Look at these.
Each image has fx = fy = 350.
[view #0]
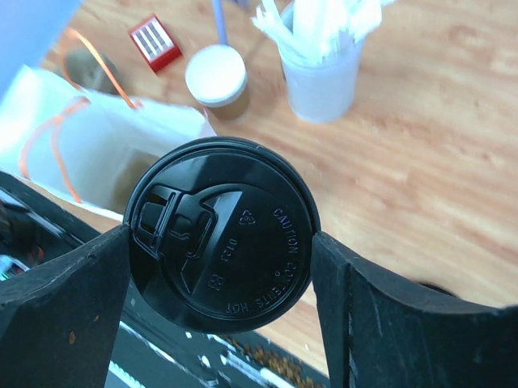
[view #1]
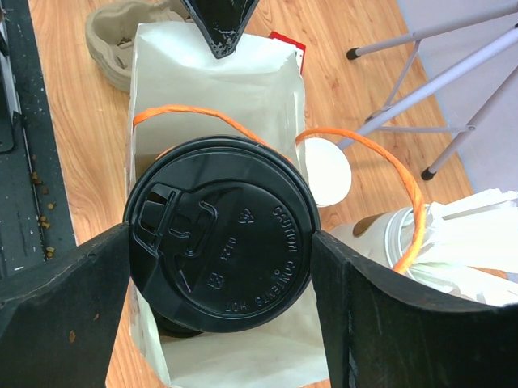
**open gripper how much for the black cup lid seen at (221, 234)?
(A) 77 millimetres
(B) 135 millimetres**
(A)

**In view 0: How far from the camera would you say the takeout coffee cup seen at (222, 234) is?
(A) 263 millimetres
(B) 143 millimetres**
(B)

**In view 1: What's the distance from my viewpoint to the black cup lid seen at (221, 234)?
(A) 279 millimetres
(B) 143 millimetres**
(B)

